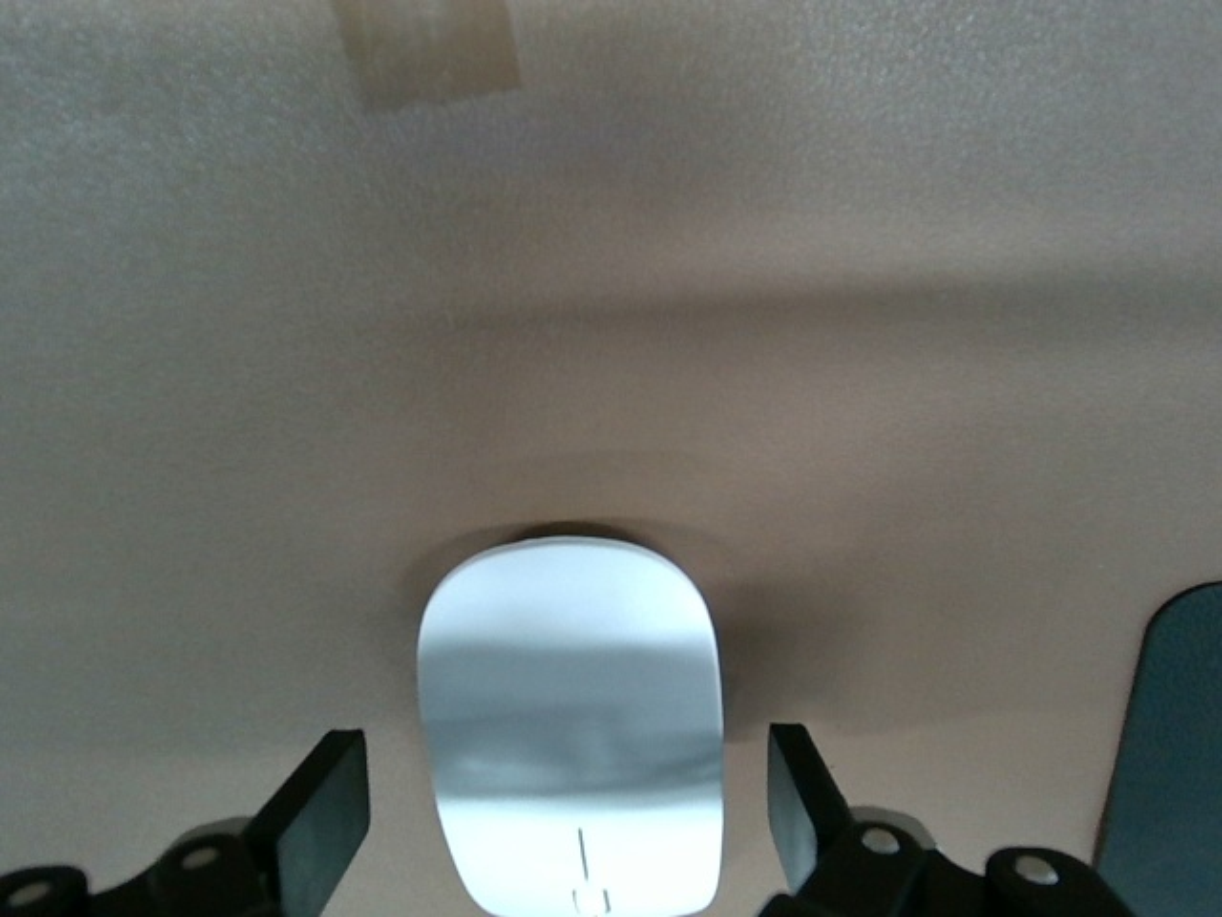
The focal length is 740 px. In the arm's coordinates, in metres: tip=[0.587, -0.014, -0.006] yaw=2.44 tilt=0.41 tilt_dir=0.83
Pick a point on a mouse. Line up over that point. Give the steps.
Mouse: pixel (571, 705)
Going straight down, the gripper lands at: (570, 746)
Error right in the picture ≈ 0.002 m
Error up in the picture ≈ 0.021 m
Picture right, in the arm's axes = (cos(yaw), sin(yaw)) = (cos(2.44), sin(2.44)) = (-0.764, 0.645)
Picture up, in the arm's axes = (-sin(yaw), cos(yaw)) = (-0.645, -0.764)
Move = error right * picture right + error up * picture up = 0.002 * (-0.764, 0.645) + 0.021 * (-0.645, -0.764) = (-0.015, -0.015) m
Goal = tip + move = (0.587, -0.014) + (-0.015, -0.015) = (0.572, -0.029) m
Length of the move = sqrt((-0.015)^2 + (-0.015)^2) = 0.021 m
Lined up before the move (within 0.02 m)? 0.021 >= 0.02, so no
